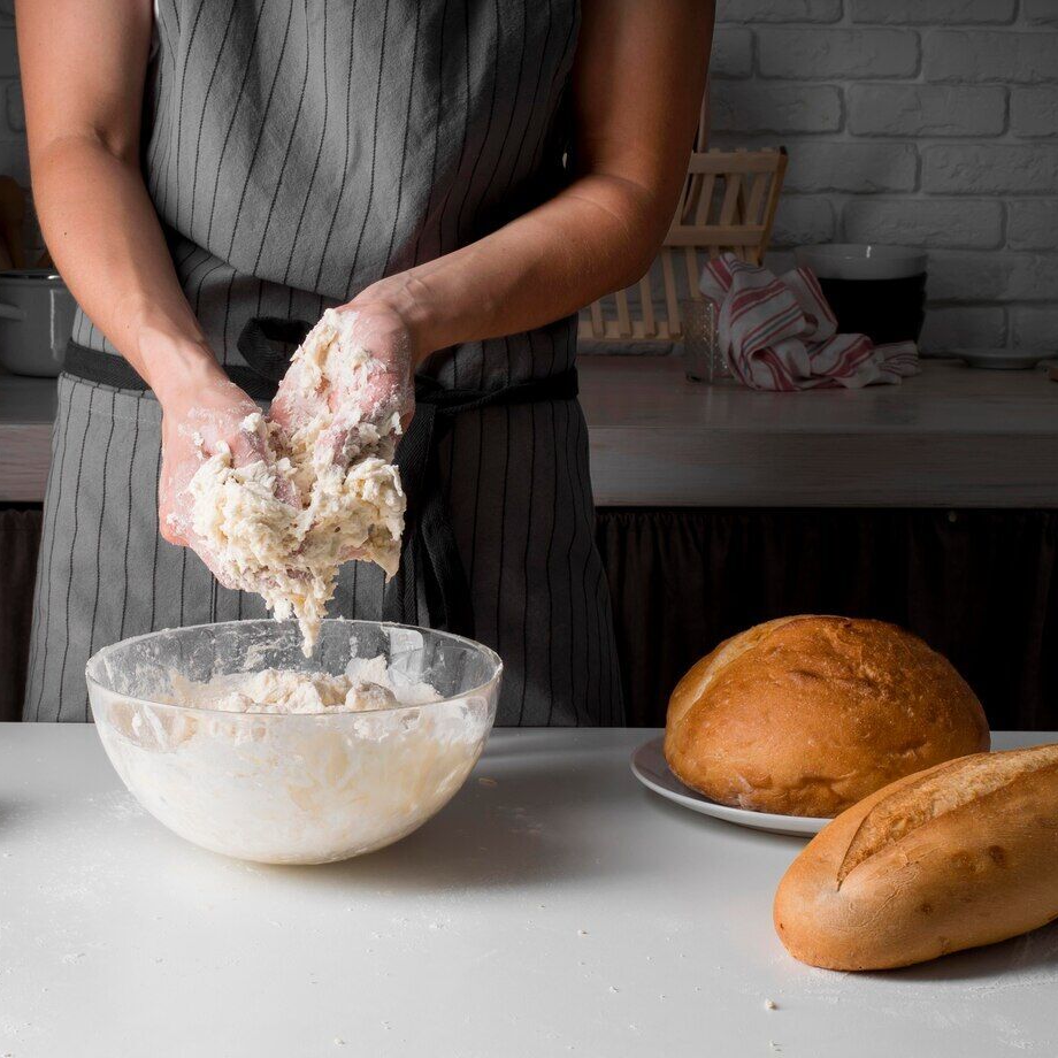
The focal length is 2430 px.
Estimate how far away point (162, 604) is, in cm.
174.1
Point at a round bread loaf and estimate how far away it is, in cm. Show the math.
Position in the image: (815, 714)
Edges: (667, 733), (974, 698)
Apparent size = √((974 - 667)² + (733 - 698)²) = 309 px
Real size ≈ 17.0 cm
Distance = focal length × real size / apparent size = 2430 × 17.0 / 309 = 133.7 cm
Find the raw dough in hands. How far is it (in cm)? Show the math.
Position in the image: (313, 477)
Edges: (268, 605), (351, 316)
Apparent size = √((351 - 268)² + (605 - 316)²) = 301 px
Real size ≈ 17.0 cm
Distance = focal length × real size / apparent size = 2430 × 17.0 / 301 = 137.2 cm
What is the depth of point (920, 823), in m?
1.20
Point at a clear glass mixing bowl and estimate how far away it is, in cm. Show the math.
Position in the image: (292, 751)
Edges: (101, 738), (485, 738)
Apparent size = 485 - 101 = 384 px
Real size ≈ 20.3 cm
Distance = focal length × real size / apparent size = 2430 × 20.3 / 384 = 128.5 cm
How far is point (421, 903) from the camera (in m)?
1.27
